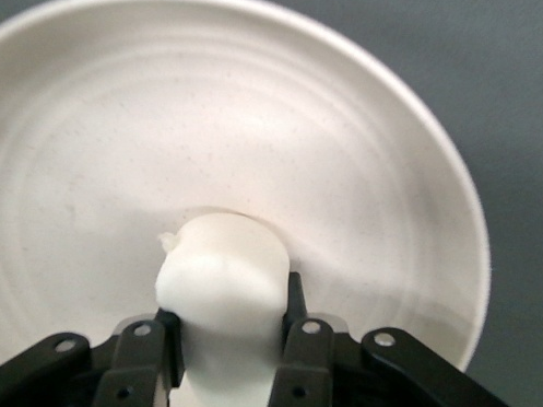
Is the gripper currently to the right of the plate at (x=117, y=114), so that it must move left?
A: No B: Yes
B

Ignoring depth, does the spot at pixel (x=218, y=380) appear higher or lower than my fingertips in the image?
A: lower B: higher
A

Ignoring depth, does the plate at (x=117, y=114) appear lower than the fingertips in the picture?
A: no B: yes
A

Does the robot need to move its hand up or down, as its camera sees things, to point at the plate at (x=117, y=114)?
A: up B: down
A

